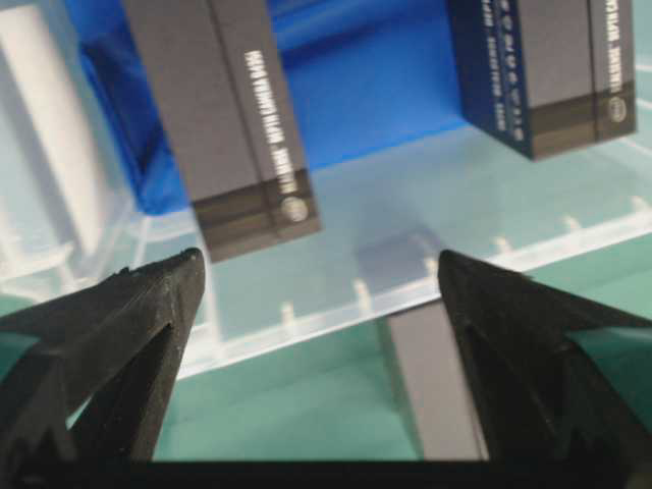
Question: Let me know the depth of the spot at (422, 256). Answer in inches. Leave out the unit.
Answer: 11.0

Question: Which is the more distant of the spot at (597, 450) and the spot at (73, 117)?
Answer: spot at (73, 117)

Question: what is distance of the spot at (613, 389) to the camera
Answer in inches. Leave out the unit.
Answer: 3.5

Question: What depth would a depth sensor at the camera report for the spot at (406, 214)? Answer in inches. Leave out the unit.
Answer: 12.3

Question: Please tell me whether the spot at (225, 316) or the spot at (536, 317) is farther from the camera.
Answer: spot at (225, 316)

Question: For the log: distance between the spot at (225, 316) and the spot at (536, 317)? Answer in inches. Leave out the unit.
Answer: 6.8

